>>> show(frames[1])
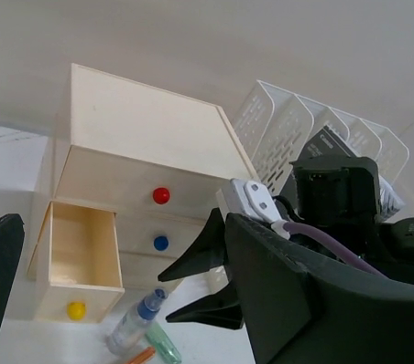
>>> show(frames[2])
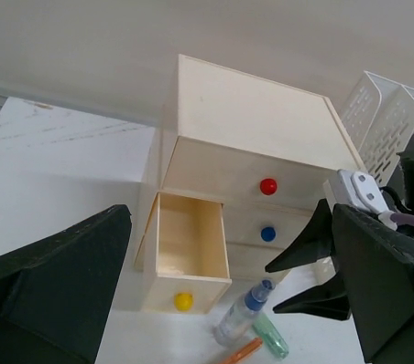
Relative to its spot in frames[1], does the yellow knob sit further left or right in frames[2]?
Right

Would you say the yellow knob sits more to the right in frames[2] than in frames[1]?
Yes

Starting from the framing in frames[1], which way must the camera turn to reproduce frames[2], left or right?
Left

